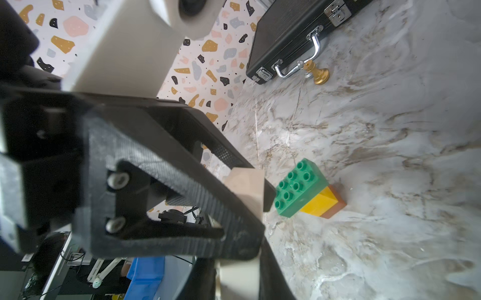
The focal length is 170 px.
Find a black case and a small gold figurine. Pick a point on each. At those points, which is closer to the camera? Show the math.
Black case: at (291, 18), depth ≈ 35.9 cm
Small gold figurine: at (321, 73), depth ≈ 30.0 cm
Comparison: 30.0 < 35.9
Answer: small gold figurine
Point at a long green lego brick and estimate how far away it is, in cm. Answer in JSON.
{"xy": [304, 182], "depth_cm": 18.3}
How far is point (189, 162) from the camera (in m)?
0.069
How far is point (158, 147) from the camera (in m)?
0.064
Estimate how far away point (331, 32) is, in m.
0.335
